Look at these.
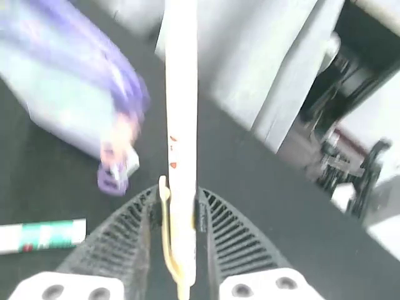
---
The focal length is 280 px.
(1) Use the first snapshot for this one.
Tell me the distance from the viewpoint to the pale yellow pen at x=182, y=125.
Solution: 106 mm
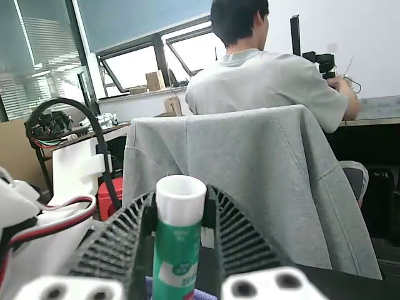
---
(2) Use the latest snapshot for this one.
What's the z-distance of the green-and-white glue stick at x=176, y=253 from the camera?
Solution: 124 mm
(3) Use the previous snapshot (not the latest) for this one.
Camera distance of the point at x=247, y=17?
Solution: 501 mm
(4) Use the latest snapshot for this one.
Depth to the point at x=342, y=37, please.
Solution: 1731 mm
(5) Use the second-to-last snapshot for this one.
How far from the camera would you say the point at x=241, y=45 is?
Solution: 531 mm
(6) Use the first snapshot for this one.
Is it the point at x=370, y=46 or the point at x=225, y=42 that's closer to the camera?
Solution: the point at x=225, y=42
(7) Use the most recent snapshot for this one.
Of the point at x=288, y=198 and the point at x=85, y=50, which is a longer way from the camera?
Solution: the point at x=85, y=50
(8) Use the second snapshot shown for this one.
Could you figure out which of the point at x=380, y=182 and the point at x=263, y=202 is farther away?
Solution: the point at x=380, y=182
